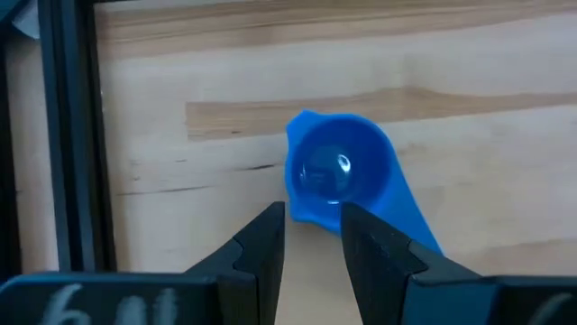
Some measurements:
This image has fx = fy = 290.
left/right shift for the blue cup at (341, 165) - Right: 0.020 meters.
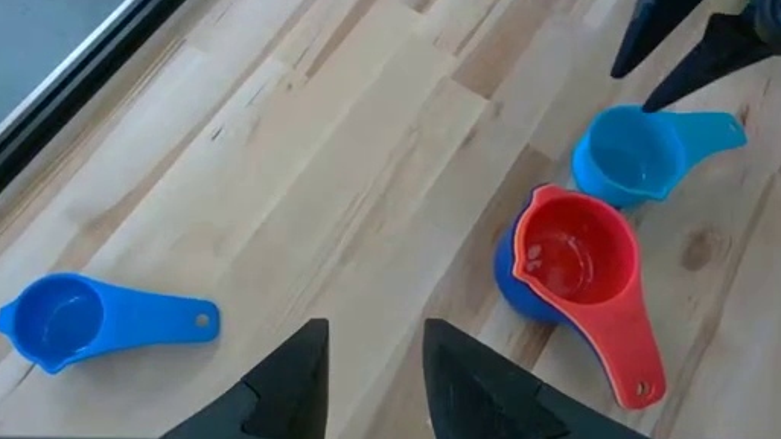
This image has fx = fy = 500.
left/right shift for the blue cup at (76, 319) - Left: 0.192 meters.
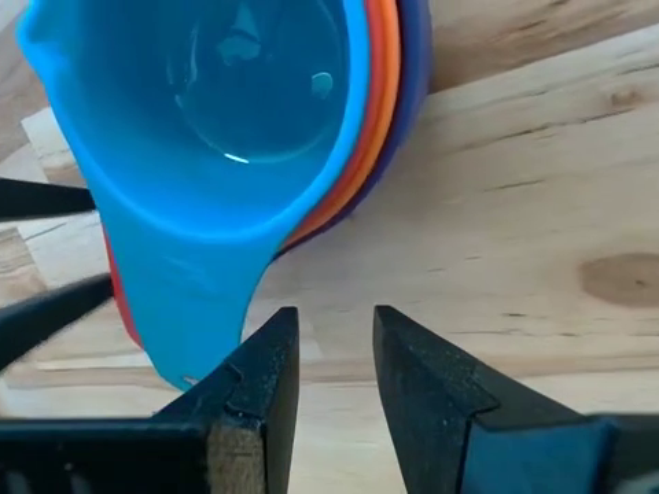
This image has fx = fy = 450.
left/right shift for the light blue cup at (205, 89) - Left: 0.038 meters.
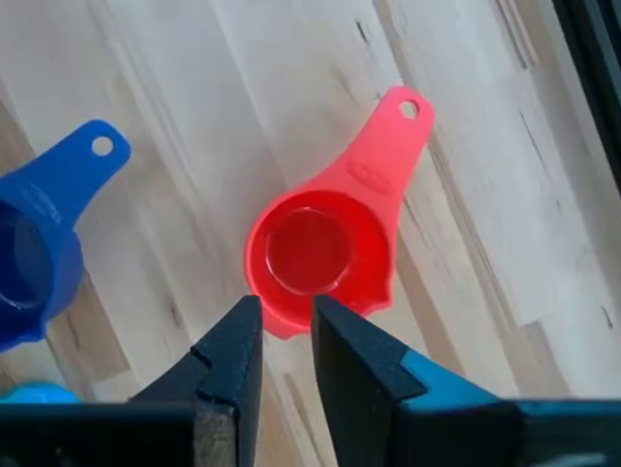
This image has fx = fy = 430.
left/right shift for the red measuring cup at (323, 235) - Right: 0.034 meters.
